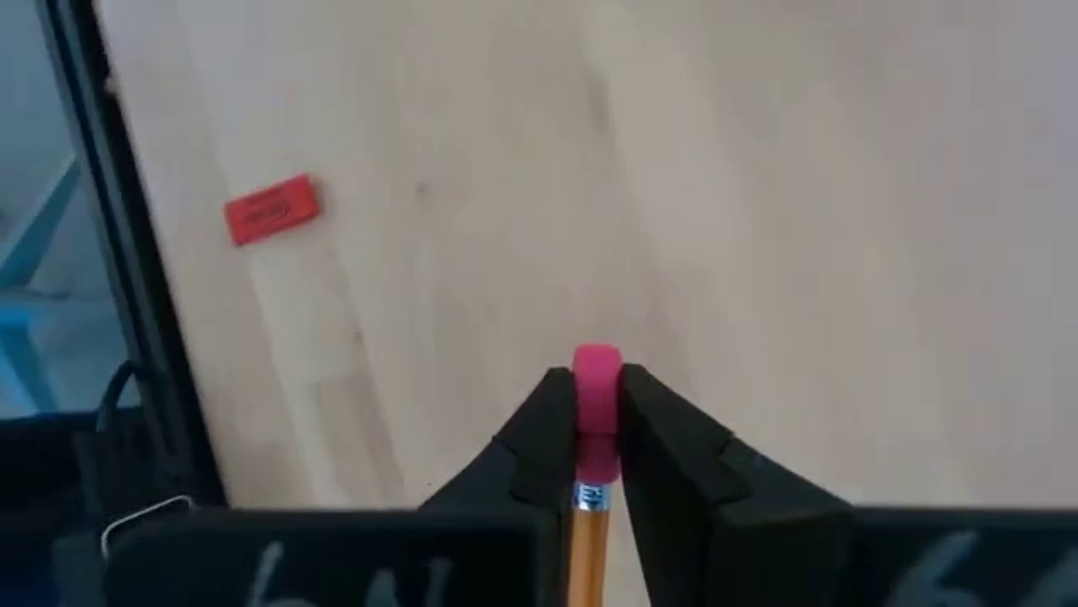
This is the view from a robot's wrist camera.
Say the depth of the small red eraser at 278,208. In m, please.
0.260 m
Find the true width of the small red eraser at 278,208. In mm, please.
21 mm
